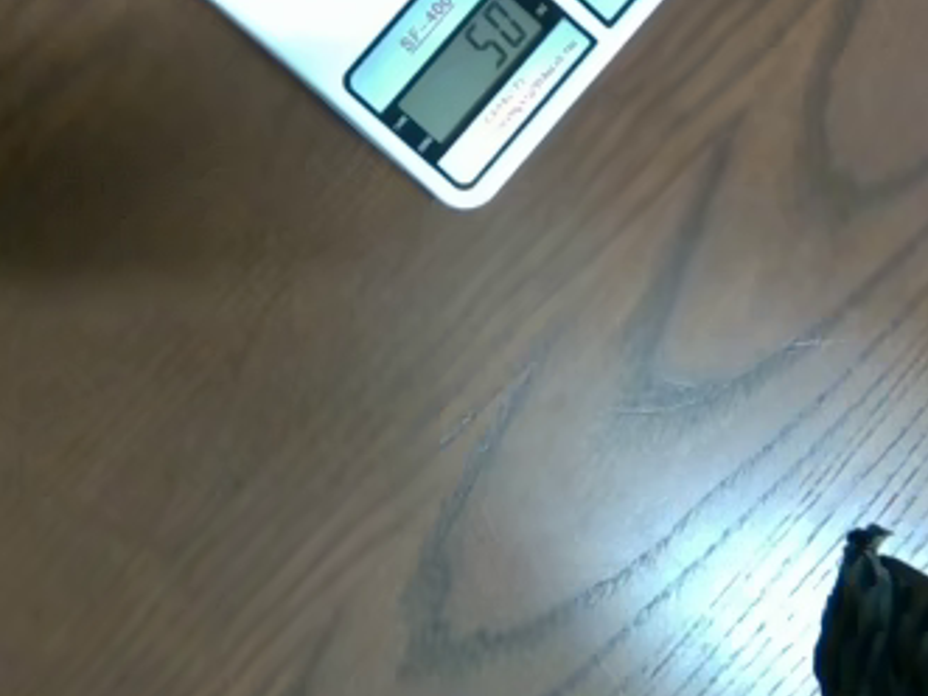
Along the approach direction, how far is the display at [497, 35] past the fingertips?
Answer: 234 mm
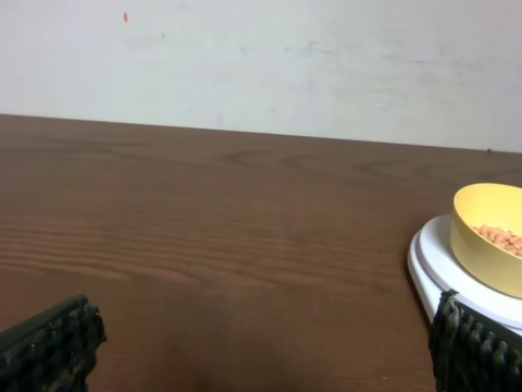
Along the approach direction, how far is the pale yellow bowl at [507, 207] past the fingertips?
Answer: 228 mm
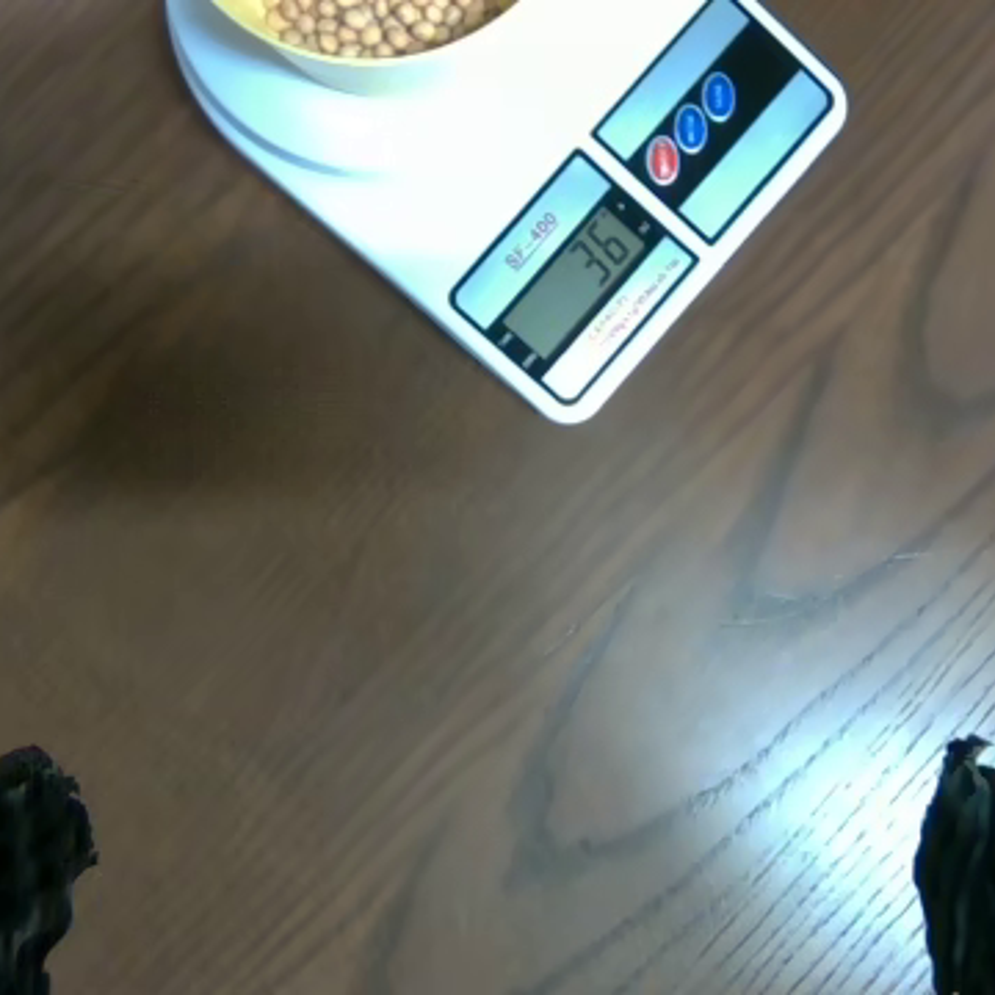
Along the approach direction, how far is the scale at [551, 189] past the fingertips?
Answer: 241 mm
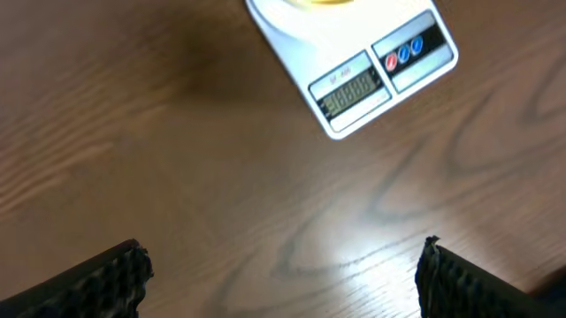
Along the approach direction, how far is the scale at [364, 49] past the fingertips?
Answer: 224 mm
